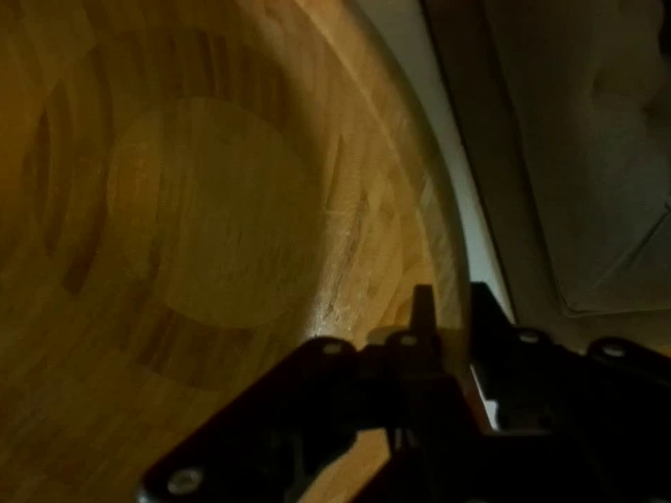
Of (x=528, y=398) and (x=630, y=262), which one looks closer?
(x=528, y=398)

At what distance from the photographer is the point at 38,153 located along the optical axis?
0.23 metres

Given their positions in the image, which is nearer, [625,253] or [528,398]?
[528,398]

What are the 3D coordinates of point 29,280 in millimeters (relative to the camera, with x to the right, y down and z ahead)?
(-140, 13, 240)

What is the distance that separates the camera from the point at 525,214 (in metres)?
0.64

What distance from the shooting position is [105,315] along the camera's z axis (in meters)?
0.24

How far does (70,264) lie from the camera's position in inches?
9.58

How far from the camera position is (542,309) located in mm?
689

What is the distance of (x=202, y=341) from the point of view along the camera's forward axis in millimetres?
235

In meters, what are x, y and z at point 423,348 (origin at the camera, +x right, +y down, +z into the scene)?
(0.021, 0.023, 0.122)

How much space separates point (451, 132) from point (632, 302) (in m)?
0.31

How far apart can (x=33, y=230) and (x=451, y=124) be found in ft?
1.71

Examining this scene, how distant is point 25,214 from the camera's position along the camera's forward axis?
0.24 meters

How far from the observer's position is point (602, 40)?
1.905 ft

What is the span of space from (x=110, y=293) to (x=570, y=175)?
0.53m

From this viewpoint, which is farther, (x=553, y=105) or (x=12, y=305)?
(x=553, y=105)

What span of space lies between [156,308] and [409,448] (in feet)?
0.59

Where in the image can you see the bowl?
(207, 209)
